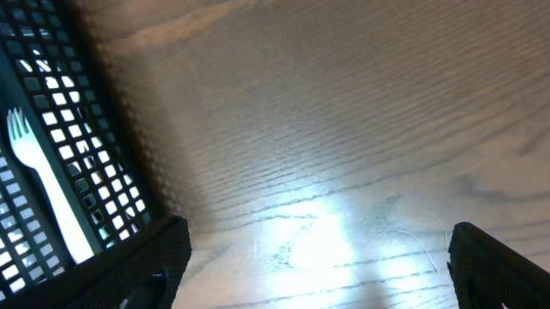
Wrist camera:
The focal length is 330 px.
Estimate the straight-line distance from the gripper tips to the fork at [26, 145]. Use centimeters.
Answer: It's 31 centimeters.
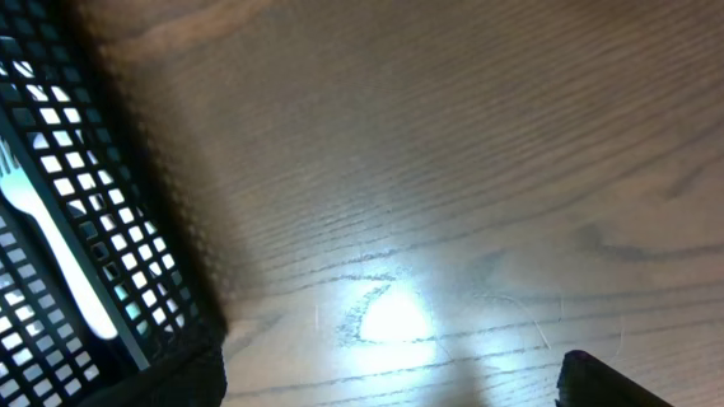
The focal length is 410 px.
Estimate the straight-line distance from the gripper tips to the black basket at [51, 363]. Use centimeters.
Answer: It's 30 centimeters.
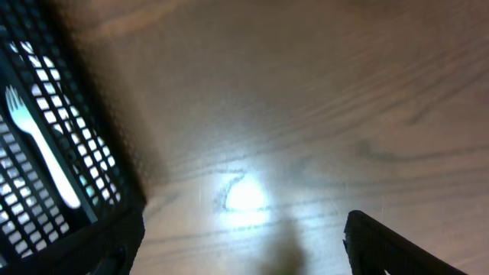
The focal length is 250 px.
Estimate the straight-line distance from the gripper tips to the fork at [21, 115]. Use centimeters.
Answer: It's 31 centimeters.
